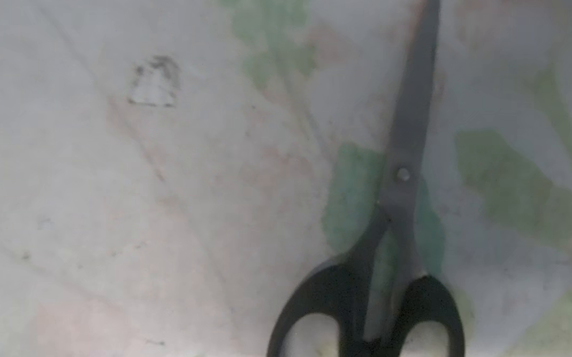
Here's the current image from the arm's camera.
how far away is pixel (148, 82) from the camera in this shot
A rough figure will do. 9cm
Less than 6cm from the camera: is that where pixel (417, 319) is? no
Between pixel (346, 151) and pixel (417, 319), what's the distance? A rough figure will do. 5cm
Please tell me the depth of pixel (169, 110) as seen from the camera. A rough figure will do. 9cm
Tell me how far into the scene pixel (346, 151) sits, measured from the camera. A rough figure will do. 9cm
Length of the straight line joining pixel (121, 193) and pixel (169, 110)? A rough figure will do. 2cm
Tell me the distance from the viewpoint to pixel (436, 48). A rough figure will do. 8cm
